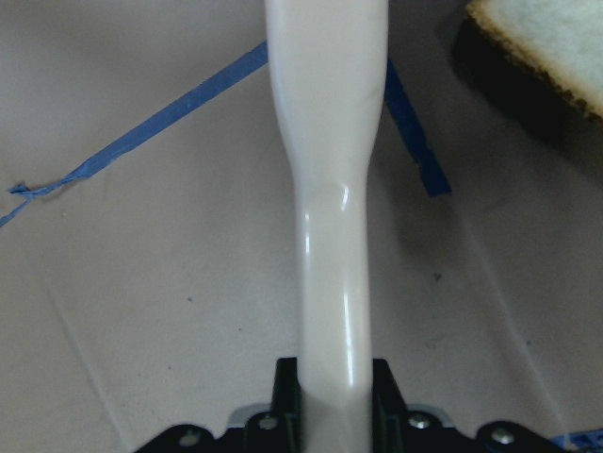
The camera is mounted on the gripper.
**Question:** Work out how far the point at column 398, row 109 is from the point at column 358, row 107. [centimetres] Number only.
**Answer:** 7.6

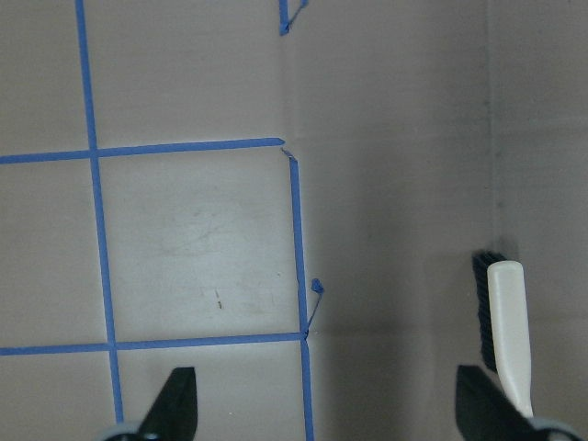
**Question:** Work out how far the point at column 424, row 110 is from the point at column 30, row 173. [centimetres] Number only.
**Answer:** 48.0

